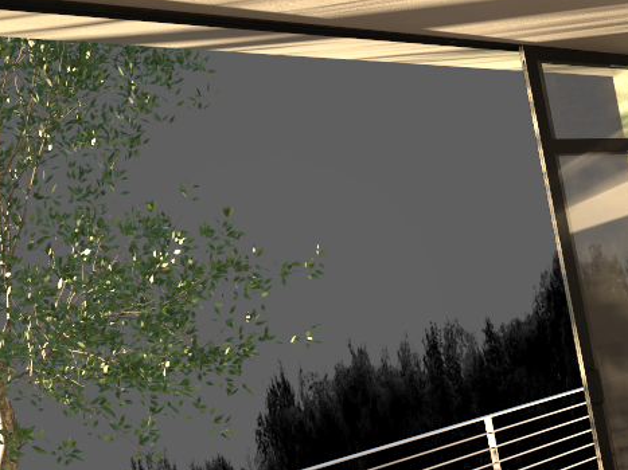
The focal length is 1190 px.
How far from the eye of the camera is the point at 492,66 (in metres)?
6.34

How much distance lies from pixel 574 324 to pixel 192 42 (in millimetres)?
2049

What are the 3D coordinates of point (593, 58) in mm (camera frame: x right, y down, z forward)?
(1355, -855, 5729)

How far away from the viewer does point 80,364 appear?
7.52m

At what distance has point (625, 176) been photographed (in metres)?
5.75

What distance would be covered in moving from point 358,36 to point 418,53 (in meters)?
0.88

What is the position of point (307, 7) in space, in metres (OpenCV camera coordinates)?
(-0.02, -0.76, 4.04)

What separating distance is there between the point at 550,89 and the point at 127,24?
2.10 meters

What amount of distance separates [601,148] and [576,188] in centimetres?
33

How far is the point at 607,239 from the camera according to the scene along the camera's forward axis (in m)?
5.53

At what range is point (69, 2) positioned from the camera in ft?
12.1

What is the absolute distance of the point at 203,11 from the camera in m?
4.01

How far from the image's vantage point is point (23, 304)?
7.11 metres

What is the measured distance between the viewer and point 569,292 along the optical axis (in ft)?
17.2

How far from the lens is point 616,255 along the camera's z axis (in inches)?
219

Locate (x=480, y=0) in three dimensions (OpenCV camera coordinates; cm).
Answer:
(57, -80, 410)
